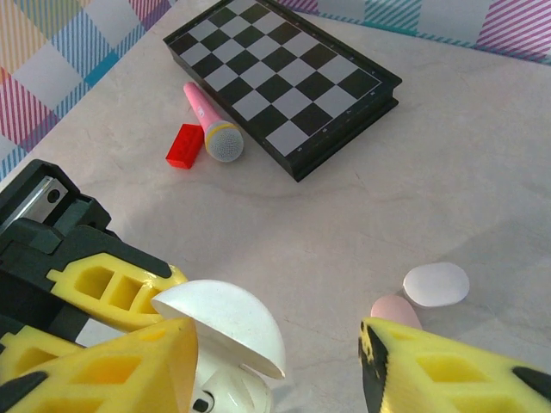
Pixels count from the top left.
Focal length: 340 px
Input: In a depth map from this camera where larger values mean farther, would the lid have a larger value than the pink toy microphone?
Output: no
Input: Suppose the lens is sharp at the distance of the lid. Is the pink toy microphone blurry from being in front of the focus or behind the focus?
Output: behind the focus
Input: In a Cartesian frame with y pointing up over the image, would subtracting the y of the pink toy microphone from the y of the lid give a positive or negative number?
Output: negative
